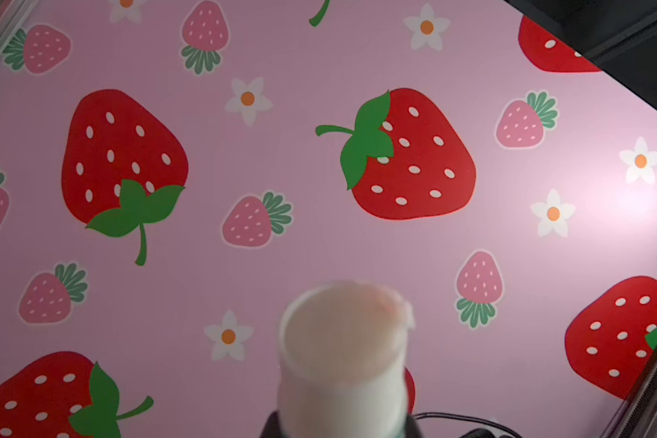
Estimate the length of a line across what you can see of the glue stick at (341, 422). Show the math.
Physical size ≈ 1.9 cm
Edge pixels: (280, 422), (403, 423)
Apparent size = sqrt((403 - 280)^2 + (423 - 422)^2) = 123 px
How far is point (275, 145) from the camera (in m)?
0.620
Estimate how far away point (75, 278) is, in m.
0.599
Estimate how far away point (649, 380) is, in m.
0.624
